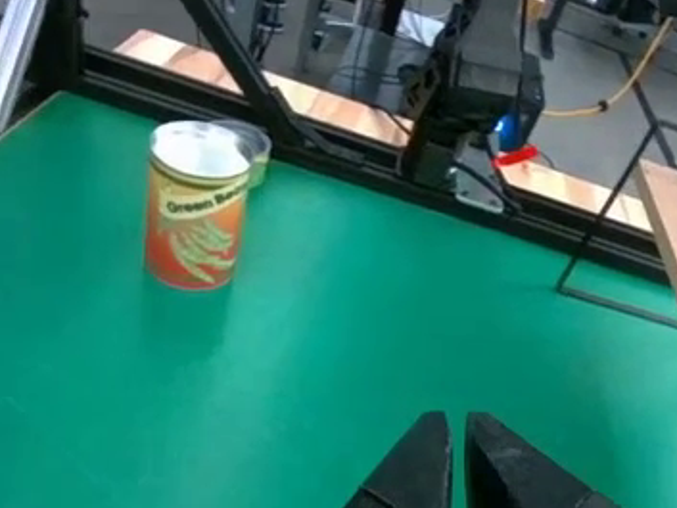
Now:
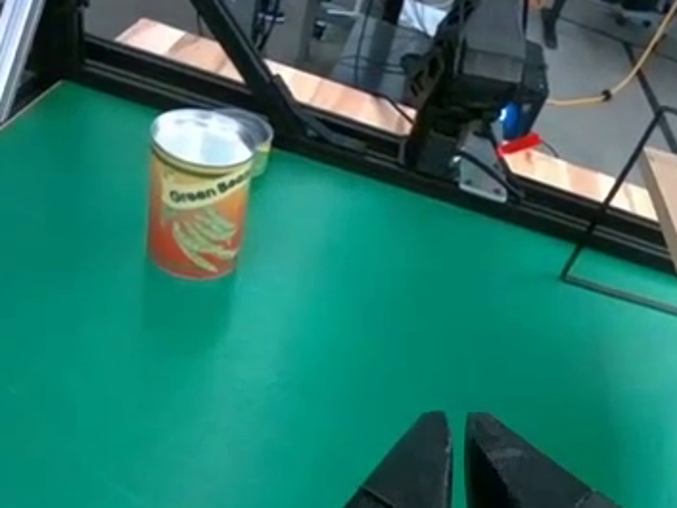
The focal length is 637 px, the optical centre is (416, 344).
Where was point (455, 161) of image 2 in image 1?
[451, 173]
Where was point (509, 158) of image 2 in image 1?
[505, 169]
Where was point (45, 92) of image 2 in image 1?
[43, 103]
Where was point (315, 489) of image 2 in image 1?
[310, 501]
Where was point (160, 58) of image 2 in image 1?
[158, 69]
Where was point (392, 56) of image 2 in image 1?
[389, 67]
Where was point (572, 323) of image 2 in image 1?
[568, 334]
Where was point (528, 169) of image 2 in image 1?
[524, 181]
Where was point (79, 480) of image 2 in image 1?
[74, 491]
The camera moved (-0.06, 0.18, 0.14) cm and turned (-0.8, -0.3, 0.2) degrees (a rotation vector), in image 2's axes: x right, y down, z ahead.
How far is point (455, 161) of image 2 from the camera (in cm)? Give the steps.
Same point in image 1: (451, 173)
Lens distortion: small
With the camera's turn undone = (451, 173) rotated by (0.8, 0.3, -0.2) degrees = (454, 163)
Disparity in y = 163 - 161 = 2 px, too small to triangulate
Depth ≈ 63.1 cm
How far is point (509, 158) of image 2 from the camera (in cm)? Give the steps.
Same point in image 1: (505, 169)
Lens distortion: small
With the camera's turn undone = (505, 169) rotated by (0.8, 0.3, -0.2) degrees = (508, 159)
Disparity in x = 508 - 509 = -1 px, too small to triangulate
Depth ≈ 70.7 cm
